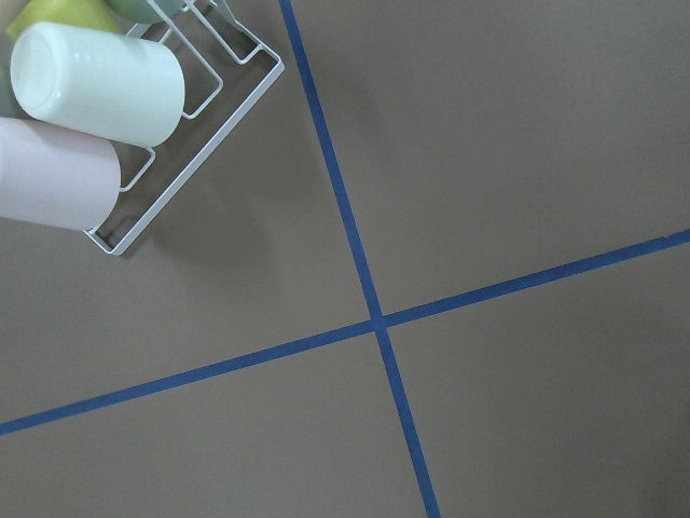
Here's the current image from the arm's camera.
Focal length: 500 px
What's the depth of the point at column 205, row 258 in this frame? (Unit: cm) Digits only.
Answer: 43.5
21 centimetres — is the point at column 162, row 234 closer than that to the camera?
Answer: no
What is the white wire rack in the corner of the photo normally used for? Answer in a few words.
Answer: Holding or drying cups
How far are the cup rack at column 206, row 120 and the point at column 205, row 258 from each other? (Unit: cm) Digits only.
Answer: 12.3
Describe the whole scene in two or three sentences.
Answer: A white wire rack holding several pastel-coloured cups sits in the upper left corner of the photo. The rest of the view is a plain greyish-brown surface. Two straight blue lines cross on it, and most of the surface is empty.
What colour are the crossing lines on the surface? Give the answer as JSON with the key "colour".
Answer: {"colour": "blue"}
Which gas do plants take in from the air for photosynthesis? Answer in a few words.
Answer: Carbon dioxide
